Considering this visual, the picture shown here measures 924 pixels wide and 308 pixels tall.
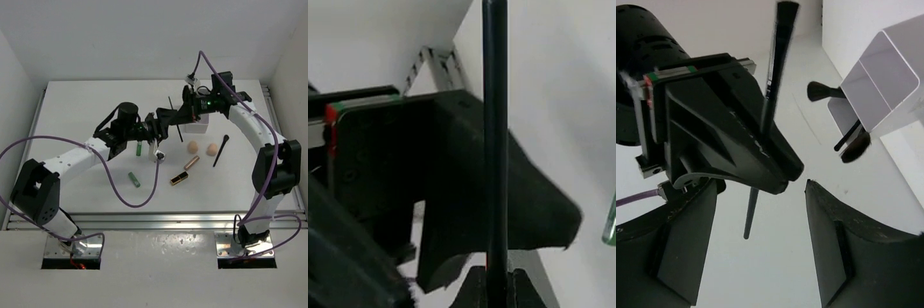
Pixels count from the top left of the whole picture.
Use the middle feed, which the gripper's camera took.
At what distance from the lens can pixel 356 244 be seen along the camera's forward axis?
0.350 ft

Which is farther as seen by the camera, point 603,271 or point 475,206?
point 603,271

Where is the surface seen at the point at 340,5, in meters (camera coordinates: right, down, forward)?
(-0.202, -0.246, 0.823)

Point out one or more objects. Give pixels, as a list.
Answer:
- thin black brush [495,132]

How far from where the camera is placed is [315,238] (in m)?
0.11

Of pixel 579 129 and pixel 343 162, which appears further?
pixel 579 129

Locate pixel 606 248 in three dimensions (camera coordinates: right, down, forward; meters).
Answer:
(0.138, 0.090, 0.422)

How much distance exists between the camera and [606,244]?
0.41m

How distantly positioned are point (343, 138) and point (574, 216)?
0.284 feet

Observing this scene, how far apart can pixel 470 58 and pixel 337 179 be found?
574mm

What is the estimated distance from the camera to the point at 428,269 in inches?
8.34

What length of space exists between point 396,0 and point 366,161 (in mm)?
710

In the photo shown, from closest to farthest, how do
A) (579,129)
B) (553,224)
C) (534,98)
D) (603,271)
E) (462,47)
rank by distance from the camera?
(553,224) < (603,271) < (579,129) < (534,98) < (462,47)

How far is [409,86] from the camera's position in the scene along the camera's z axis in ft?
3.02

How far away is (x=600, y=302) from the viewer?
1.363ft

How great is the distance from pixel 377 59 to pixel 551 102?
471mm

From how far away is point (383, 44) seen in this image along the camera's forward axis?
35.07 inches

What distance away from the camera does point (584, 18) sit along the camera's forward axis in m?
0.51
